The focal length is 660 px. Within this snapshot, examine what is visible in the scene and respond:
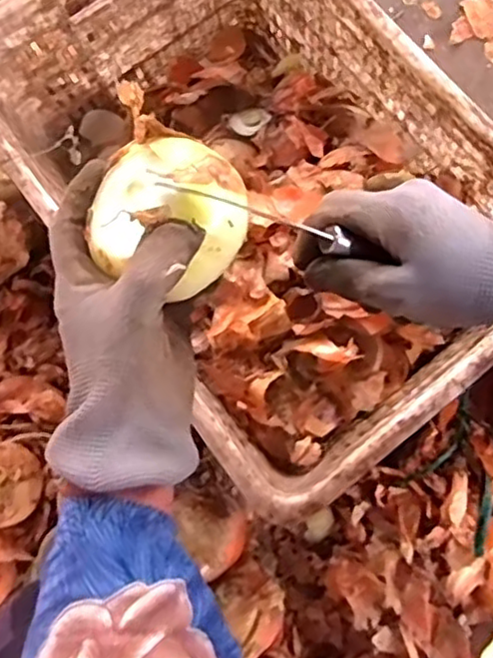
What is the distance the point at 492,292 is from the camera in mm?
307

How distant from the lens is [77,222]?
355 mm

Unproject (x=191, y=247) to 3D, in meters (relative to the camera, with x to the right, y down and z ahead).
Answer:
(-0.025, -0.041, 0.310)

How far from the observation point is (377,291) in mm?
322

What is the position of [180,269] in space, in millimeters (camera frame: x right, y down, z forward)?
(-30, -30, 306)

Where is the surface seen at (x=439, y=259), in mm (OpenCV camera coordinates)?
(92, -35, 306)

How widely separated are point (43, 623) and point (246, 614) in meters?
0.397

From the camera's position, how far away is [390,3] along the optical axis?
2.729 feet

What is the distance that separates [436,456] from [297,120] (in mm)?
387

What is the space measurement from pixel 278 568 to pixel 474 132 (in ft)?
1.608

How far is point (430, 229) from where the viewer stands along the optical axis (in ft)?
0.997

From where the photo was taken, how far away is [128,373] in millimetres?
316

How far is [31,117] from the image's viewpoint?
727 millimetres

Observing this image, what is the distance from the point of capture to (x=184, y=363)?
1.180 ft

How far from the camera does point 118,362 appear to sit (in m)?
0.315

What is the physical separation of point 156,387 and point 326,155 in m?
0.420
